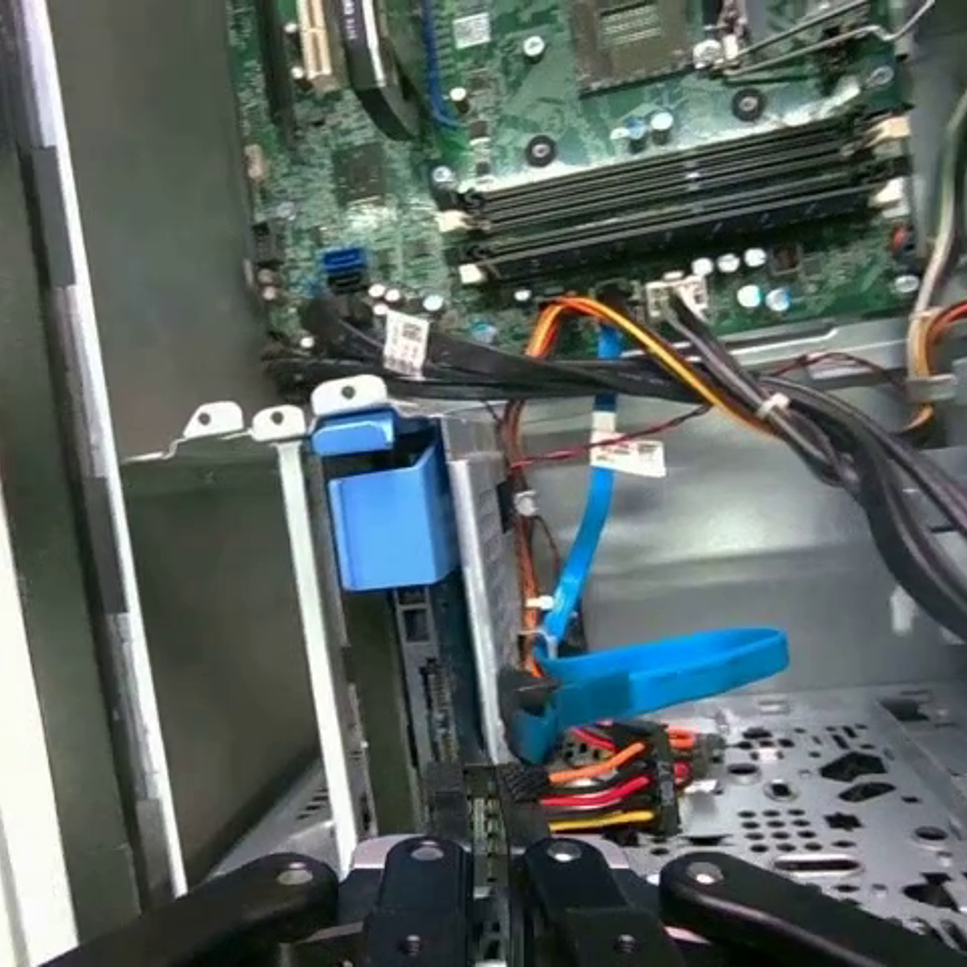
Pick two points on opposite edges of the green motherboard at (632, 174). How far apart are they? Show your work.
Physical span ≈ 24.3 cm
Endpoints: (248, 174), (905, 174)
Span in the image = 905 - 248 = 657 px
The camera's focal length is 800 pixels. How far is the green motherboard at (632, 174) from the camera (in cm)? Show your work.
Distance = focal length * physical span / span in the image = 800 * 24.3 / 657 = 29.6 cm
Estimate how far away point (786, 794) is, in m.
0.252
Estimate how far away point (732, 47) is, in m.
0.286
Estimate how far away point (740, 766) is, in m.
0.278
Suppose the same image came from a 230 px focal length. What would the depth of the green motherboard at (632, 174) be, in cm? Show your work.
Distance = focal length * physical span / span in the image = 230 * 24.3 / 657 = 8.5 cm
